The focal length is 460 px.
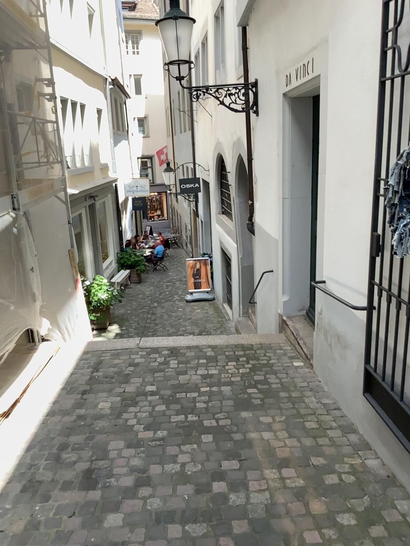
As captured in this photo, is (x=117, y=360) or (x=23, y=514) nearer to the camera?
(x=23, y=514)

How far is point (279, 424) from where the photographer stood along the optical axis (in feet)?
10.00

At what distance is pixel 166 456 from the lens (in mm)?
2709

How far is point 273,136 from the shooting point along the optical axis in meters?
4.96

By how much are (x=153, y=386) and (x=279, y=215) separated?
2.30 m

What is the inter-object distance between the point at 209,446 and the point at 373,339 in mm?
1182

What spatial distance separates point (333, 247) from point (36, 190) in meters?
3.31

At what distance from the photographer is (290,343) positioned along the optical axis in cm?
481

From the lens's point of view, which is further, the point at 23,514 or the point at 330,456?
the point at 330,456

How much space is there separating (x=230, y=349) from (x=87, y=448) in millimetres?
2107

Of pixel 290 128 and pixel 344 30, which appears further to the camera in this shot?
pixel 290 128

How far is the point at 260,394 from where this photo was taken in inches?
139

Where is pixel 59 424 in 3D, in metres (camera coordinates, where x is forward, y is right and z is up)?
(3.18, -1.02, -1.07)

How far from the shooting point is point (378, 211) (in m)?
2.34

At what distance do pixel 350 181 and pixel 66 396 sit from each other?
2.69 meters

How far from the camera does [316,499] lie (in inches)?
89.0

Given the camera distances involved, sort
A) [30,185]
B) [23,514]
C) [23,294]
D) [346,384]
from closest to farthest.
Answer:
1. [23,514]
2. [346,384]
3. [23,294]
4. [30,185]

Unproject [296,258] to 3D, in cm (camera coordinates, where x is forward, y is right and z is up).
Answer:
(495, 99, 14)

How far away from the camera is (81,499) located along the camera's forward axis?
7.69 feet

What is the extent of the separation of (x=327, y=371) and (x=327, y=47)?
2.38m

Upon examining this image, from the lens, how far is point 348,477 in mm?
2428

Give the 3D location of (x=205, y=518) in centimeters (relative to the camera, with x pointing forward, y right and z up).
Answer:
(215, 0, -117)

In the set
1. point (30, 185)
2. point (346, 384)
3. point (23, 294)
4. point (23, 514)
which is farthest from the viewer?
point (30, 185)
